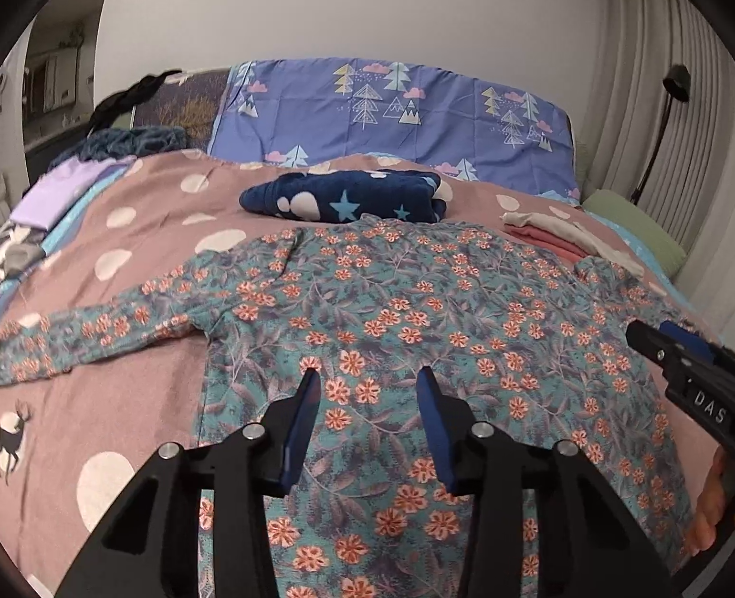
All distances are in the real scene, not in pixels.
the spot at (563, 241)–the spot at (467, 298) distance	31.9 cm
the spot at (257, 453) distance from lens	6.9 cm
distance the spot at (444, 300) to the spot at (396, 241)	11.7 cm
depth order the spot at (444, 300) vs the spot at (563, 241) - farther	the spot at (563, 241)
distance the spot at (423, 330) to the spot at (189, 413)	20.8 cm
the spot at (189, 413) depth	17.0 cm
